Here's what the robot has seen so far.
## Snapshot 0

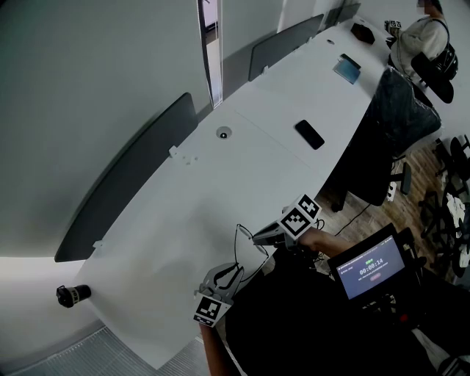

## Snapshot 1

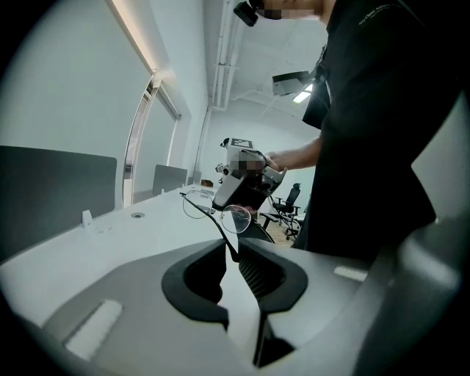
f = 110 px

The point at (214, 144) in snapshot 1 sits 259.0 cm from the camera.
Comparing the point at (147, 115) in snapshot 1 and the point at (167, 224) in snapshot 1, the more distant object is the point at (147, 115) in snapshot 1.
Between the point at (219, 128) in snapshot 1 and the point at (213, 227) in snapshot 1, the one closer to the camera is the point at (213, 227) in snapshot 1.
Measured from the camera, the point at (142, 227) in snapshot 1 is 34.2 cm away.
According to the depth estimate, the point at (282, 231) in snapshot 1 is 235.5 cm from the camera.
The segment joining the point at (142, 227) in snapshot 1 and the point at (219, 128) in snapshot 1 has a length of 273.2 cm.
